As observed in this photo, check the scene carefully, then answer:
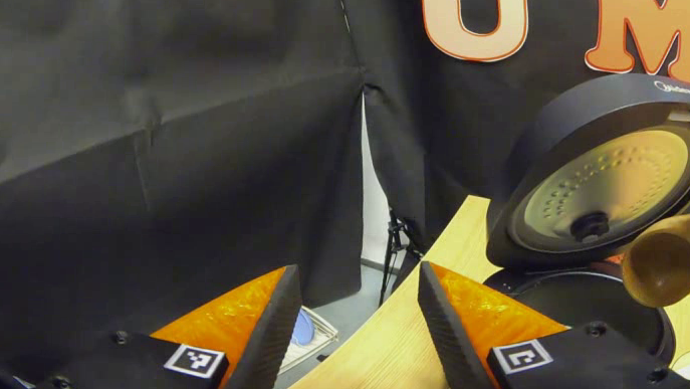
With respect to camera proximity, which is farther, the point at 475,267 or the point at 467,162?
the point at 467,162

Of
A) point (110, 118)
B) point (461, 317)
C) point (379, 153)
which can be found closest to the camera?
point (461, 317)

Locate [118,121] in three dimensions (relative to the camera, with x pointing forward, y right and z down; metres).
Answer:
(0.404, -0.360, -0.110)

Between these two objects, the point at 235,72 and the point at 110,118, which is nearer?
the point at 110,118

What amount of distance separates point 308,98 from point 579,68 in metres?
0.651

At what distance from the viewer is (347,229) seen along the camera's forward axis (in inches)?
45.98

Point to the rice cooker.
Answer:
[592,302]

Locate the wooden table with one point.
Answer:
(371, 382)

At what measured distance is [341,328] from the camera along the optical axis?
1.221 metres

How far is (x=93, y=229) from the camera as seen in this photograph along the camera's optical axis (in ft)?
1.339

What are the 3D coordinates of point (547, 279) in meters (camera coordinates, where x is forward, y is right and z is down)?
(0.296, 0.219, 0.120)

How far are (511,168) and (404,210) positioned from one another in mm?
952

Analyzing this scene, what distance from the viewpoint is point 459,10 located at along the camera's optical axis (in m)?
0.632

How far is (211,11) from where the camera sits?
48.7 centimetres

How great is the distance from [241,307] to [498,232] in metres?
0.223

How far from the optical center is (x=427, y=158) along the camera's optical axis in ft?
3.347

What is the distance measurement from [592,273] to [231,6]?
0.782 meters

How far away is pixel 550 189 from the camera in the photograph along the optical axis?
22.2cm

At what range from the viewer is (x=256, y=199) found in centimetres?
71.2
